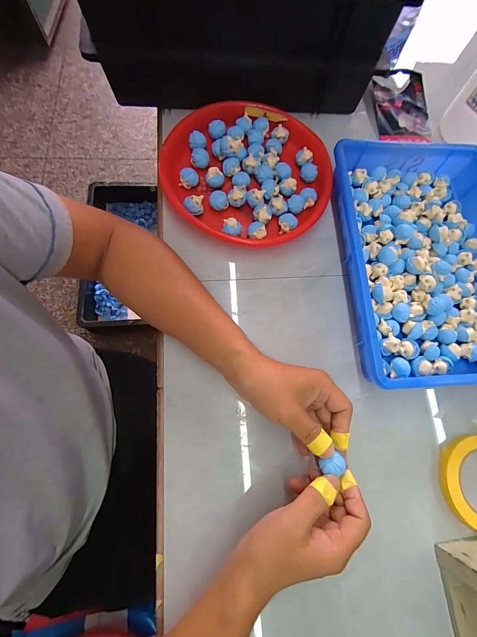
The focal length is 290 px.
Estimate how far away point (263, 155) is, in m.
0.431
